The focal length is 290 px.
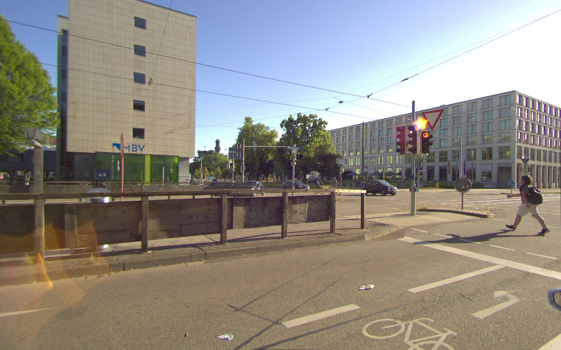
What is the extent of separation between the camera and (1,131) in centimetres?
2273

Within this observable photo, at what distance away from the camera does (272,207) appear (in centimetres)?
639

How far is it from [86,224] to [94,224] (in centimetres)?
11

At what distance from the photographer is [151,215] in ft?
16.8

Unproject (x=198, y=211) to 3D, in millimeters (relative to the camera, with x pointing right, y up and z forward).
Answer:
(-1627, -628, 5557)

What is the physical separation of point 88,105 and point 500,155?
283 feet

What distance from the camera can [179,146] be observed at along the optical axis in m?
38.2

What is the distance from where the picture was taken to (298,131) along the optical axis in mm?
62609

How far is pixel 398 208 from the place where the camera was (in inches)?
531

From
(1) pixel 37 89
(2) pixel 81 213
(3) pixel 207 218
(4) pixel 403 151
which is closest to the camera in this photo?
(2) pixel 81 213

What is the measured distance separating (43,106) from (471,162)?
88.9 m

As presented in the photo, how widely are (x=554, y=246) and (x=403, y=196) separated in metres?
16.9

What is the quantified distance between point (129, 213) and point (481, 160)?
89.2m

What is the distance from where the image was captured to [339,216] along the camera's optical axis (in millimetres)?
10134

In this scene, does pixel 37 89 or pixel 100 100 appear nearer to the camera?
pixel 37 89

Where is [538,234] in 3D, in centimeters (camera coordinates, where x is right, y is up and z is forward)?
(707, -151, 795)

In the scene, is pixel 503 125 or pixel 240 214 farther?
pixel 503 125

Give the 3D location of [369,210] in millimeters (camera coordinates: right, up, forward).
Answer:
(3883, -1425, 12857)

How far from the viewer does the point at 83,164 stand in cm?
3317

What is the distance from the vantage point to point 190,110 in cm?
3889

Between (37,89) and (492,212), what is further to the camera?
(37,89)

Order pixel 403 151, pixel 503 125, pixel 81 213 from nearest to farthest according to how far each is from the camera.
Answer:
1. pixel 81 213
2. pixel 403 151
3. pixel 503 125

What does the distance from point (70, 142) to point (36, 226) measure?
34.8 metres
